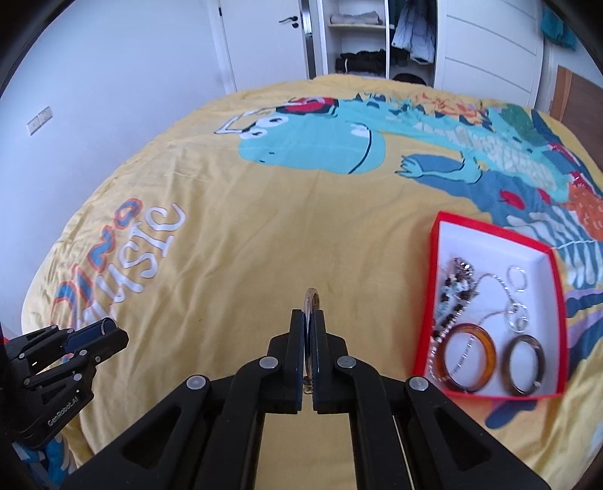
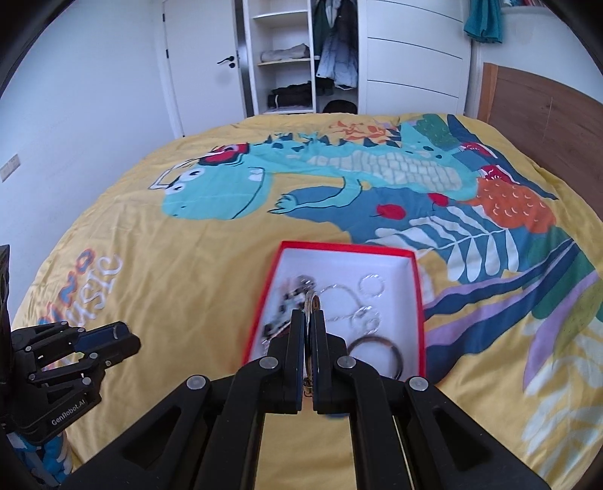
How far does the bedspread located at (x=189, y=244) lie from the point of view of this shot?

41.7 centimeters

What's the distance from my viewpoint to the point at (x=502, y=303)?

26.9 centimeters

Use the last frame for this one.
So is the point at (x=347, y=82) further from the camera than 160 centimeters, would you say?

no

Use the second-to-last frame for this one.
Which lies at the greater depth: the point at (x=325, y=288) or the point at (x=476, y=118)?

the point at (x=476, y=118)

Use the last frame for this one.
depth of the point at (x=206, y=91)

154.9 centimeters

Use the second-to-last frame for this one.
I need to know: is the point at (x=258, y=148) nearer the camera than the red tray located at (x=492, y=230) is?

no

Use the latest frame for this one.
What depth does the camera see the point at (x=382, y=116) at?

95.3 centimeters

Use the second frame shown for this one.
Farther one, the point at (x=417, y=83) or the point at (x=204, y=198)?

the point at (x=417, y=83)

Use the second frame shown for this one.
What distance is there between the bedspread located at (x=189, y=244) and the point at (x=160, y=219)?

16.3 centimeters

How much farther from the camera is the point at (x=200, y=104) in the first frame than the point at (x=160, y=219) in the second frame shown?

109.4 centimeters

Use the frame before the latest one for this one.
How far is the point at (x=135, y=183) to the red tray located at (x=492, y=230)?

73.3 centimeters

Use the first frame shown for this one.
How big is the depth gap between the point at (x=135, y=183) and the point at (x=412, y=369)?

27.1 centimeters

